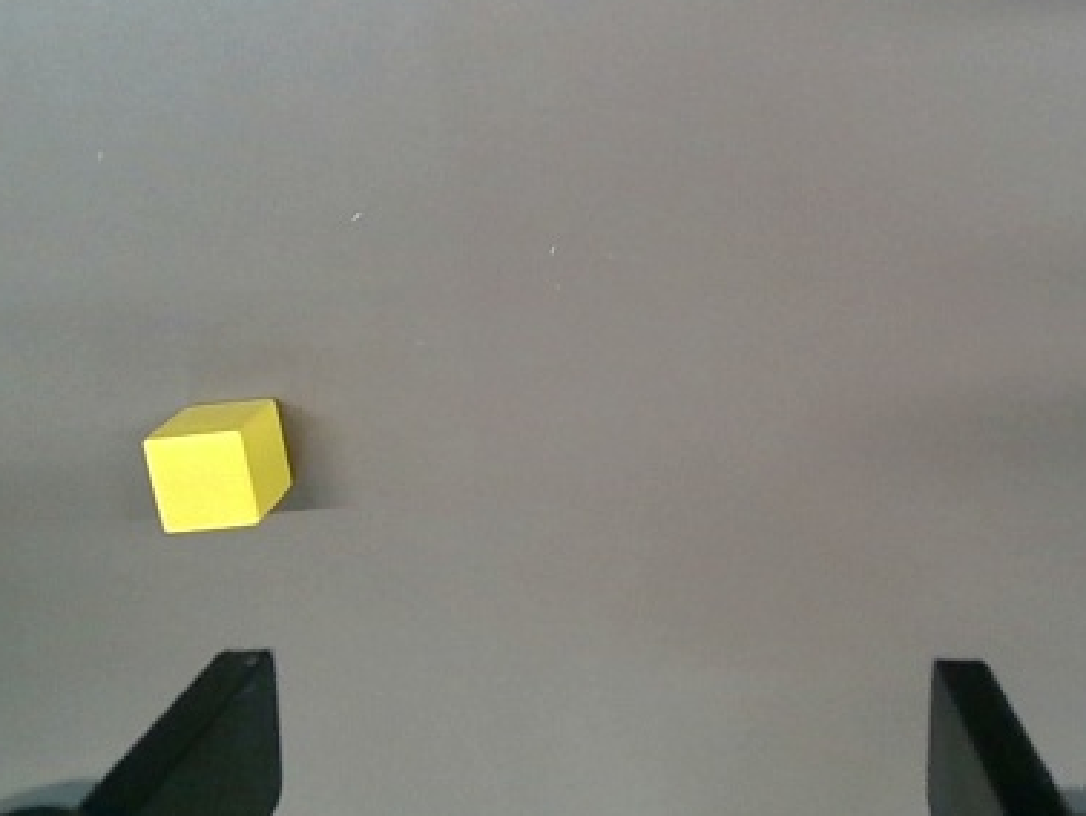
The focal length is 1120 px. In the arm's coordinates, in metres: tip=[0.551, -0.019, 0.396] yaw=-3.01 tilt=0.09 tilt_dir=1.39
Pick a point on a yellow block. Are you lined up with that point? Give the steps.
Yellow block: at (216, 464)
Going straight down, the gripper lands at: (679, 245)
Error right in the image: about -0.223 m
Error up in the image: about -0.098 m
Image right, in the arm's axes = (cos(yaw), sin(yaw)) = (cos(-3.01), sin(-3.01)) = (-0.991, -0.131)
Image up, in the arm's axes = (-sin(yaw), cos(yaw)) = (0.131, -0.991)
Move = error right * image right + error up * image up = -0.223 * (-0.991, -0.131) + (-0.098) * (0.131, -0.991) = (0.208, 0.126) m
Target = tip + move = (0.551, -0.019) + (0.208, 0.126) = (0.759, 0.107) m
Length of the move = sqrt(0.208^2 + 0.126^2) = 0.243 m
Lined up (within 0.02 m)? 0.243 >= 0.02, so no
